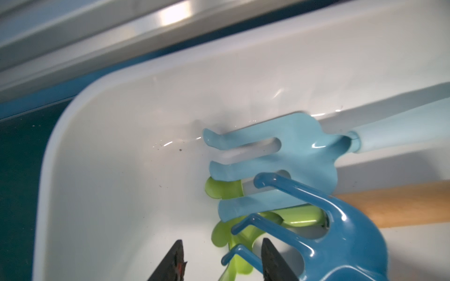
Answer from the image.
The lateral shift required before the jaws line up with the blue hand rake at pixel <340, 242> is 7.0 centimetres to the right.
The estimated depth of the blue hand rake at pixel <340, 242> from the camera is 9.4 centimetres.
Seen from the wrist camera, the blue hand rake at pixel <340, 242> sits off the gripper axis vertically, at 0.2 centimetres down.
